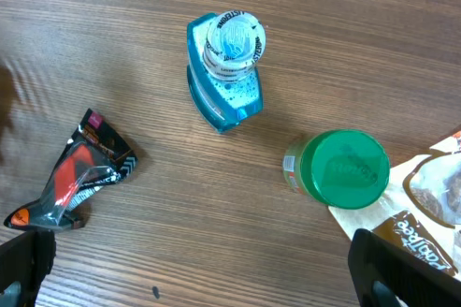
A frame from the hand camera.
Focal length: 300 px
Query: Which of the blue bottle near (226, 36) or the green-lidded jar could the wrist camera touch with a longer straight move?
Result: the green-lidded jar
Query: After rotating the picture a whole turn, is the green-lidded jar on the right or left of the blue bottle near (226, 36)?
Result: right
Query: If a vertical crop line were drawn between the blue bottle near (226, 36) and the green-lidded jar, which side, right or left, should you keep to retain the green-lidded jar?
Result: right
Query: With depth measured from the camera, does `depth(the green-lidded jar) < depth(the blue bottle near (226, 36))` hold?
Result: no
